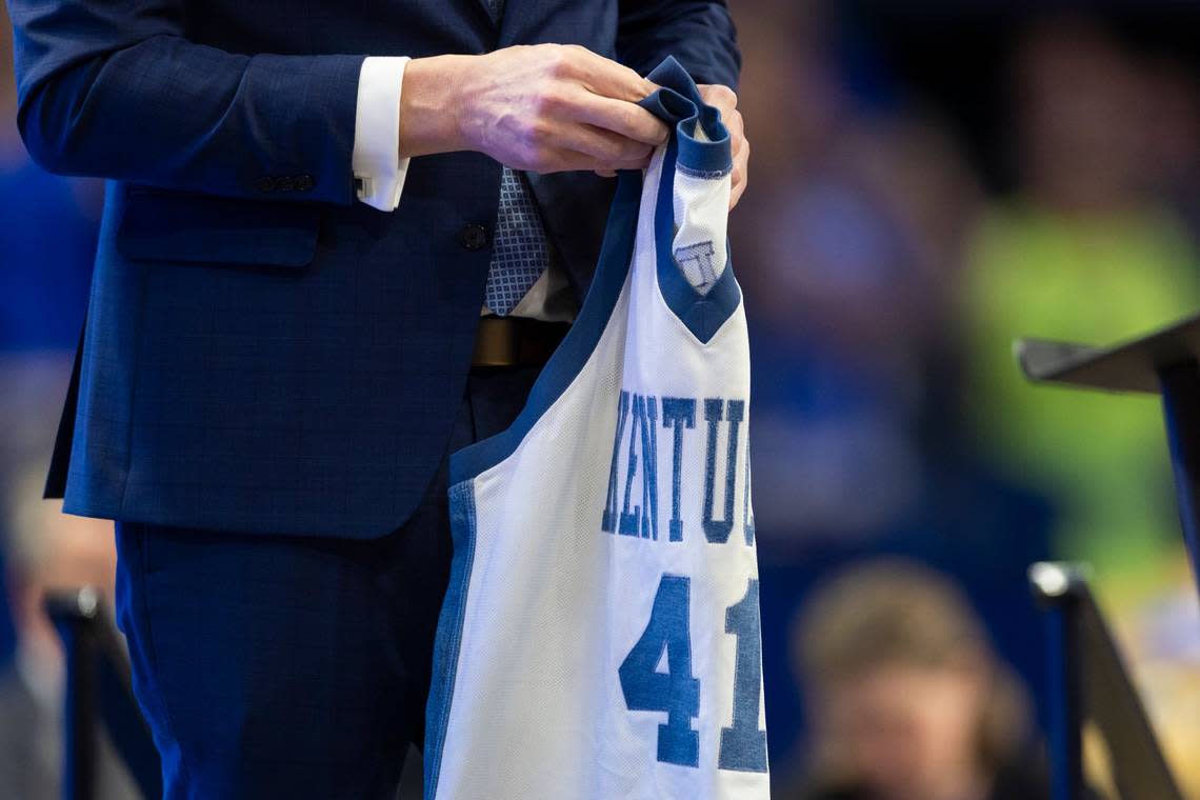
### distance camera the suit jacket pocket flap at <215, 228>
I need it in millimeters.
1220 mm

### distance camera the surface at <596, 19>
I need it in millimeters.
1318 mm

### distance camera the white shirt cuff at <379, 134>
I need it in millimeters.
1180 mm

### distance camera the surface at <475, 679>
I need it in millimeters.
1193 mm

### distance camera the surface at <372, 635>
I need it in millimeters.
1224 mm

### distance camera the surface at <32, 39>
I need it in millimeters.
1202 mm

